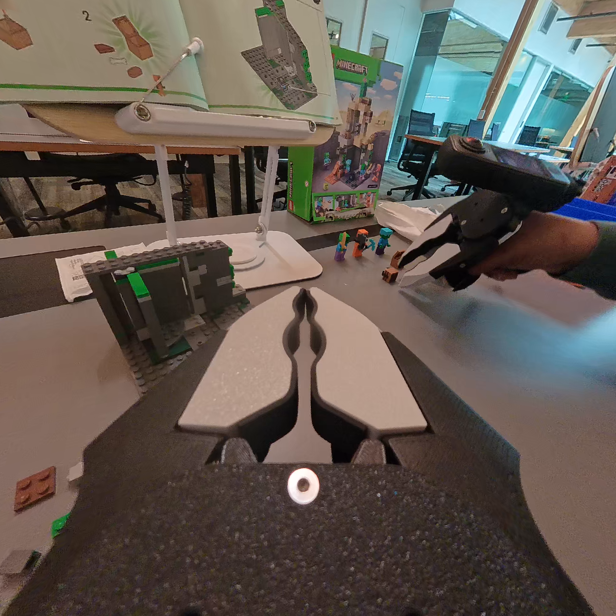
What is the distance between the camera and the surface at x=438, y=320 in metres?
0.319

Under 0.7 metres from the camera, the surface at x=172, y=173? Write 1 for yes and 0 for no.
0

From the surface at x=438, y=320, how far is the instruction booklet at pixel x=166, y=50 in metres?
0.371

